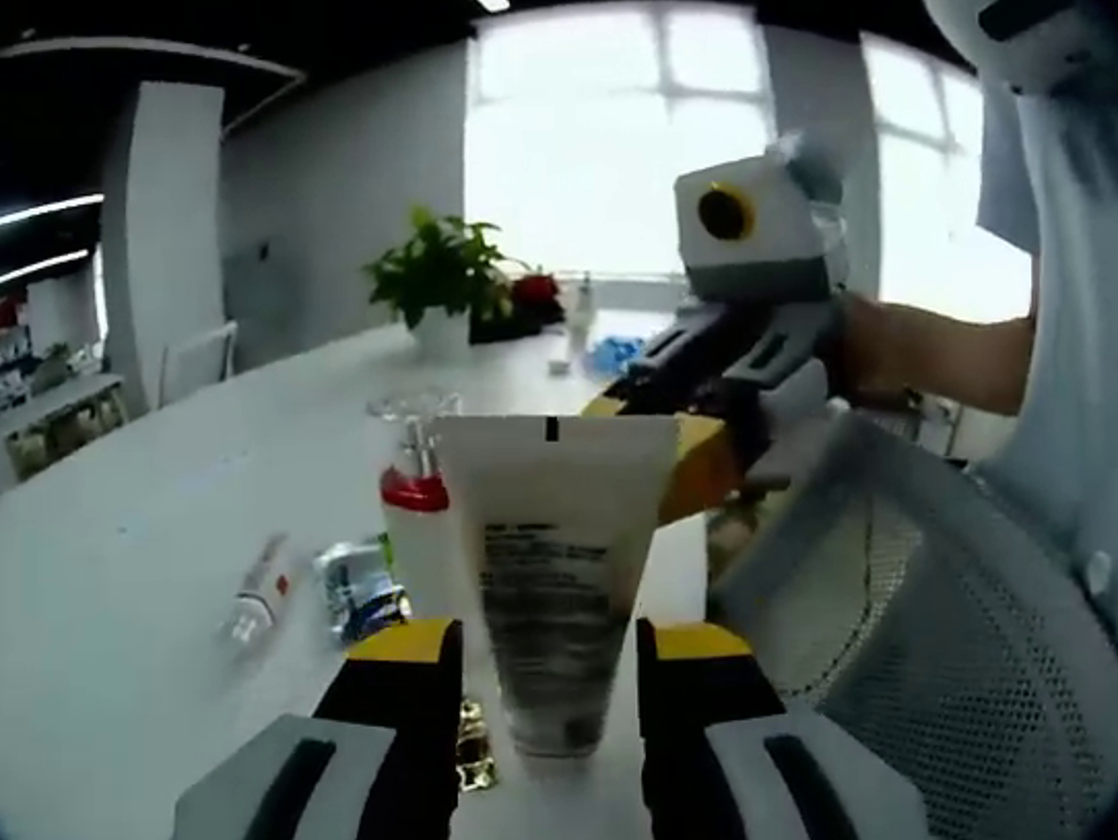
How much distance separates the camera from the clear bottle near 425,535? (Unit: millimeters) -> 198 millimetres
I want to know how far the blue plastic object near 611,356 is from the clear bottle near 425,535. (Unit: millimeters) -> 693 millimetres
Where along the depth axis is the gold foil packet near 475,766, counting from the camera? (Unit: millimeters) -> 176 millimetres
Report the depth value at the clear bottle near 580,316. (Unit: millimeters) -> 1161 millimetres
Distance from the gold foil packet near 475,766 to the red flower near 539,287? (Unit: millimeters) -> 1421 millimetres
